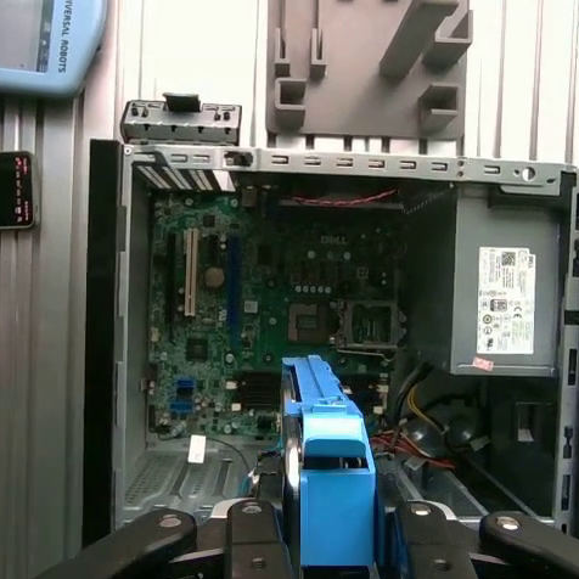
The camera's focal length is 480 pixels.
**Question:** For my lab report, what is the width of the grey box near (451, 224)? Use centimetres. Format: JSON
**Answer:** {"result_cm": 13.1}

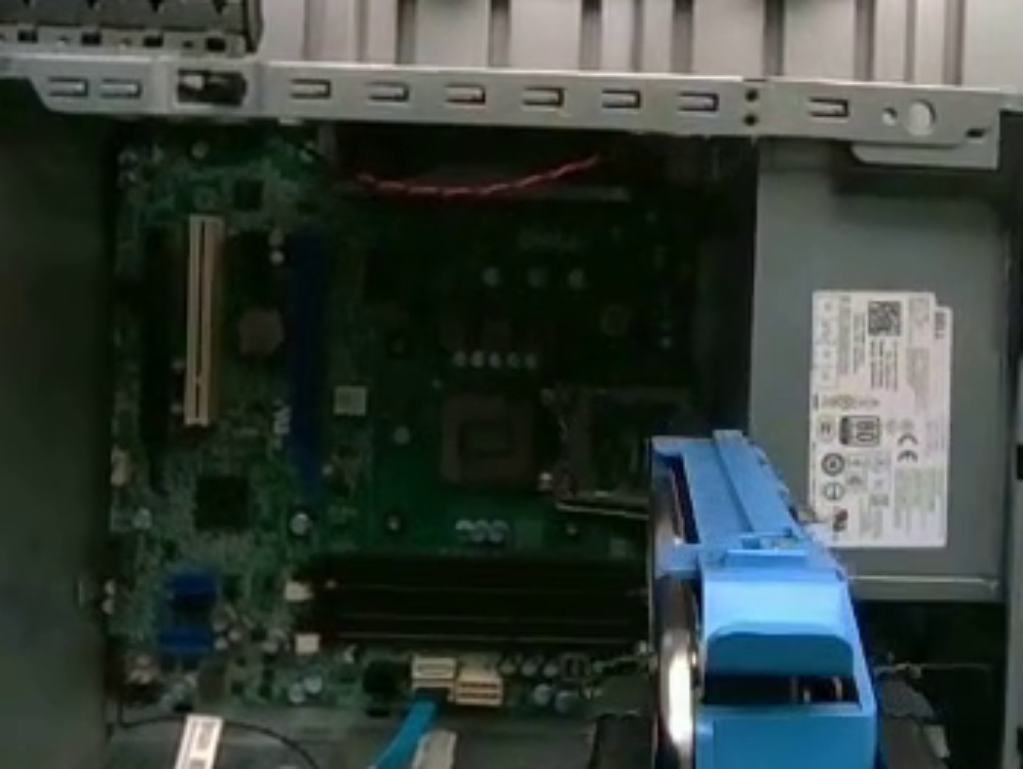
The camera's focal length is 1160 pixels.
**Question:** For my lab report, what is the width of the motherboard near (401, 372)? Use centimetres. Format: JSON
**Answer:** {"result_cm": 22.7}

